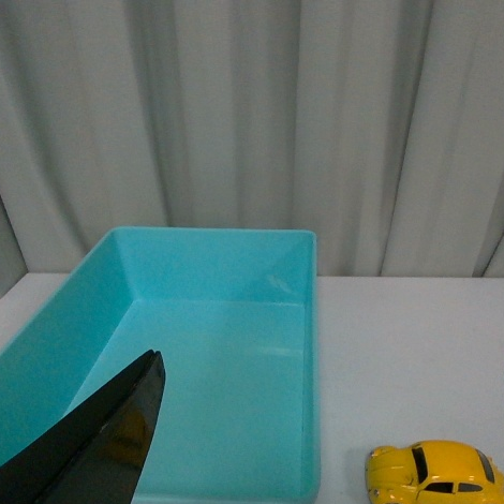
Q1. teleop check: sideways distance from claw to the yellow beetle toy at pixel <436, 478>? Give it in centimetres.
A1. 9.6 centimeters to the right

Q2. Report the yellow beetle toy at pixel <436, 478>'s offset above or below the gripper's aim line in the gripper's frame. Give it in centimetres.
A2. 21.7 centimeters down

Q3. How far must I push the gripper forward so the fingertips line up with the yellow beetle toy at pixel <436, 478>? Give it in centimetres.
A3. Around 10.9 centimeters

